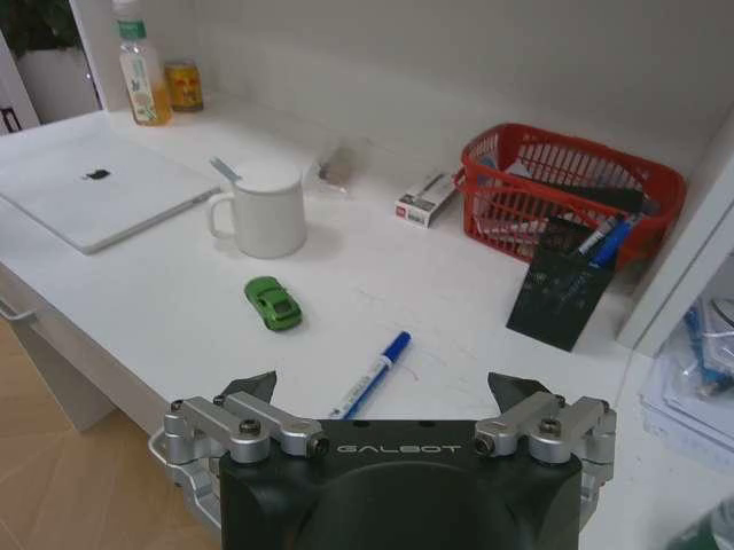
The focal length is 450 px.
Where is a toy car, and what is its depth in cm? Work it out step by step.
Location: (274, 301)
Opposite edges: (258, 313), (288, 293)
Span in pixels = √((288 − 258)² + (313 − 293)²) = 36 px
True span ≈ 3.8 cm
Distance from the camera = focal length × true span ÷ span in pixels = 450 × 3.8 ÷ 36 = 47.5 cm
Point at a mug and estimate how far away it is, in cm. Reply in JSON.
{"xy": [270, 212], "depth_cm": 52.0}
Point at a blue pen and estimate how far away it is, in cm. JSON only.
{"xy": [369, 371], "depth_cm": 42.8}
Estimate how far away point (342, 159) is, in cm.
75.0
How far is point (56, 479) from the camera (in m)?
1.025
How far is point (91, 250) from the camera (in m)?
0.540
